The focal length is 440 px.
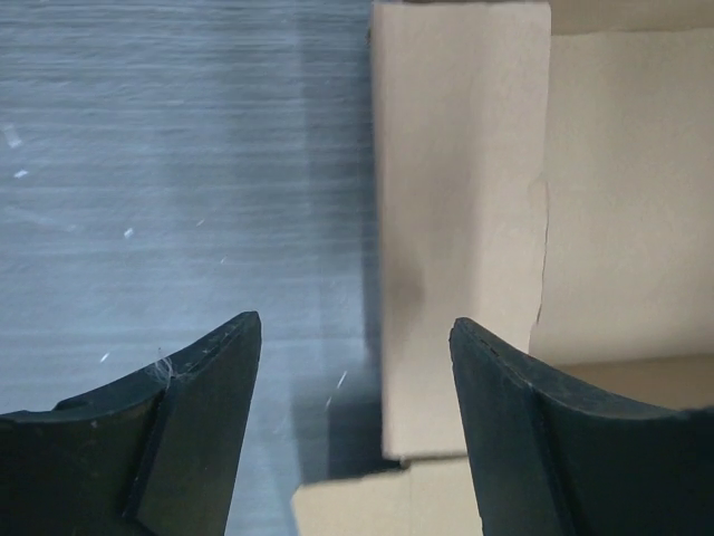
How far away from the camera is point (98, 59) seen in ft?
0.64

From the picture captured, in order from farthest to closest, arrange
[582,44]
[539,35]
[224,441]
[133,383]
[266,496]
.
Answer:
[266,496]
[582,44]
[539,35]
[224,441]
[133,383]

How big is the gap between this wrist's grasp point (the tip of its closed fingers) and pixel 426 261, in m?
0.04

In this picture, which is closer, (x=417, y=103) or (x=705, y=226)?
(x=417, y=103)

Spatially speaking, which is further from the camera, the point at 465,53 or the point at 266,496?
the point at 266,496

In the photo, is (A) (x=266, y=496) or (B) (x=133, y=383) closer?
(B) (x=133, y=383)

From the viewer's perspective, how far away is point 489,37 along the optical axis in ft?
0.47

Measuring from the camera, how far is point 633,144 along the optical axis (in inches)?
8.64

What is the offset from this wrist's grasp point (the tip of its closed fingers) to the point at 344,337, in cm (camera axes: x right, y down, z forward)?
(-0.5, 2.1, 9.2)

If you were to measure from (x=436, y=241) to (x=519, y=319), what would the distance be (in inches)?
1.79

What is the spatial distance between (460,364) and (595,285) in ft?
0.48

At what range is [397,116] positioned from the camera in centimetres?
14.8

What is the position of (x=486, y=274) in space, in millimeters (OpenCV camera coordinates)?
(49, 2, 164)

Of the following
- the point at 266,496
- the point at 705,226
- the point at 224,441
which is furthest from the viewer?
the point at 266,496

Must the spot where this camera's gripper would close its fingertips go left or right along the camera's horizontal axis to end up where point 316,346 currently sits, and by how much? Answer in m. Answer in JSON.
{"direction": "left", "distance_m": 0.021}

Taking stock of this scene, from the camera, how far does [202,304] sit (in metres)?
0.23

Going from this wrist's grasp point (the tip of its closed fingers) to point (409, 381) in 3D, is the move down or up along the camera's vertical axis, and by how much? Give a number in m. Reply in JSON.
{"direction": "down", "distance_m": 0.028}

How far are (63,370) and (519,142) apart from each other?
0.26m

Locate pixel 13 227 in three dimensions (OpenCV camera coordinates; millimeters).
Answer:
(-171, -21, 215)

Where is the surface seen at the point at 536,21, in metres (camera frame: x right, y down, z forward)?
(0.059, -0.082, 0.142)

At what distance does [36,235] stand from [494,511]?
0.24 meters

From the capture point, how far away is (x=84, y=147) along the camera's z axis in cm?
20.7

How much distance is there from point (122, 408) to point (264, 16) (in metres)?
0.19

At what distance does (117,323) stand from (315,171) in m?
0.13

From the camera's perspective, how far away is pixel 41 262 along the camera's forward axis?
221 millimetres

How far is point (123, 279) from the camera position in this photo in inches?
8.89

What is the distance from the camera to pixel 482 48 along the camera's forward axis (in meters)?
0.14
